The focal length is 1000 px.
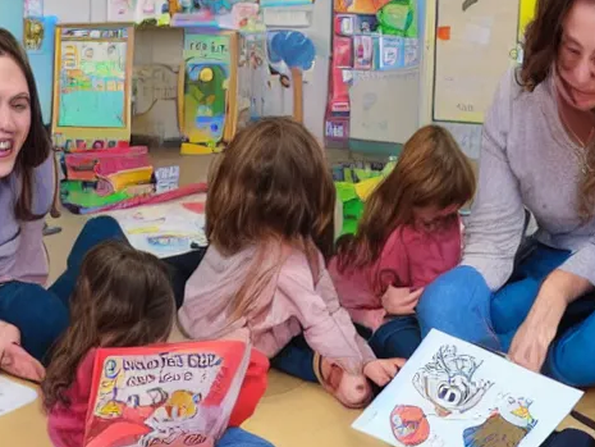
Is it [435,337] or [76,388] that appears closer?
[76,388]

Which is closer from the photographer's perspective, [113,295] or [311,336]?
[113,295]

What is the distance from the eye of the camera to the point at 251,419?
6.63ft

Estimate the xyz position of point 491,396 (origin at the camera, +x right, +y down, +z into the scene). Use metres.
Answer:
(0.35, 0.31, 1.85)

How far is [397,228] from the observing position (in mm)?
2391

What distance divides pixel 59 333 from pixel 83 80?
6.66 ft

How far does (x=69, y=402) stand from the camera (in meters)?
1.64

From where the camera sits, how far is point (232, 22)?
4.77 metres

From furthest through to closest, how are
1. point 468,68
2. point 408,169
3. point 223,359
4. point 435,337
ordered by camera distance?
point 468,68, point 408,169, point 435,337, point 223,359

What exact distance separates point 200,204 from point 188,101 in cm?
125

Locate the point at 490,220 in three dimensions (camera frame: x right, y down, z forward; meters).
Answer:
(0.41, -0.01, 2.20)

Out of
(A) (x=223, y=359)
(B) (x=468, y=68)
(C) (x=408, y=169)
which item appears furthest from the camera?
(B) (x=468, y=68)

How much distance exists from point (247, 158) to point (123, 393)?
642 millimetres

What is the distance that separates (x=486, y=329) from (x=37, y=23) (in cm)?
256

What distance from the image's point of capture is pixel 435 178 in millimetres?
2310

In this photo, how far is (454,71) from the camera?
13.0 feet

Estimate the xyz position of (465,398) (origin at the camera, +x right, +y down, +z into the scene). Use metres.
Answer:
(0.30, 0.32, 1.86)

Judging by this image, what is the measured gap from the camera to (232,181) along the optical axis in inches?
80.1

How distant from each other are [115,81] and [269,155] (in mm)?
2190

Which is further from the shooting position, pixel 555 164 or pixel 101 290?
pixel 555 164

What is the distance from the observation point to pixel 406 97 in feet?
14.3

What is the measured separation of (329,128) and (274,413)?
9.11 ft

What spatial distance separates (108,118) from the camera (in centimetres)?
402
